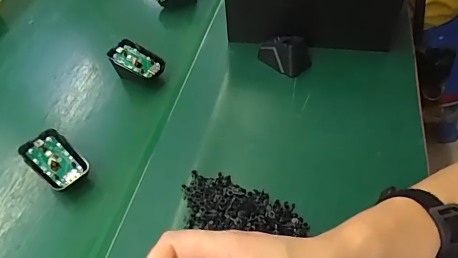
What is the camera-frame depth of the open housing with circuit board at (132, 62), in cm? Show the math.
Edge pixels: (109, 49), (159, 77)
True size parallel to the image plane ≈ 7.7 cm
Apparent size = √((159 - 109)² + (77 - 49)²) = 57 px
Focal length ≈ 400 px
Distance = focal length × true size / apparent size = 400 × 7.7 / 57 = 54.0 cm
